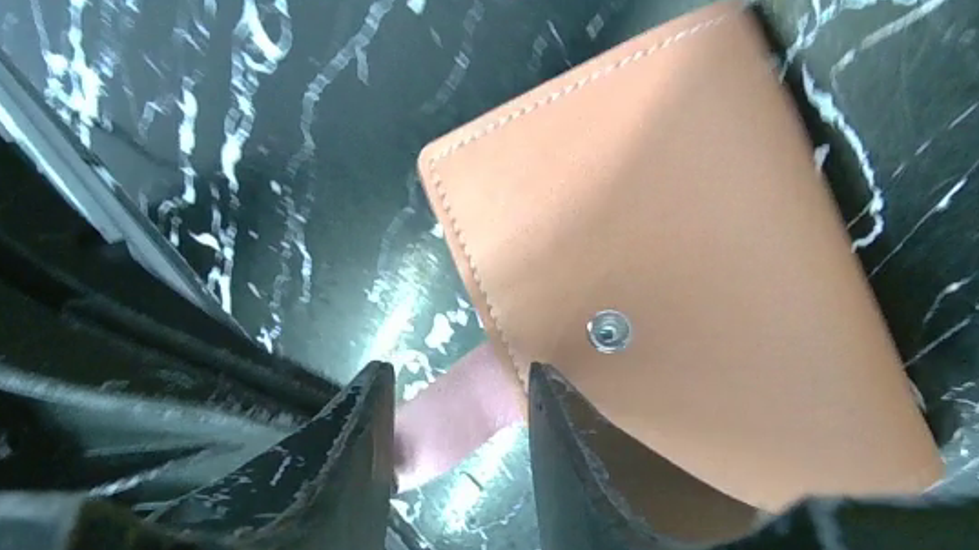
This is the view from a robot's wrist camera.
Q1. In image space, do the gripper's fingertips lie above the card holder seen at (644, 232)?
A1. no

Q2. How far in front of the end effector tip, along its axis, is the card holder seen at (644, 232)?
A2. 2.1 cm

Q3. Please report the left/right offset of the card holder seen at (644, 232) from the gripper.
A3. 3.7 cm to the right

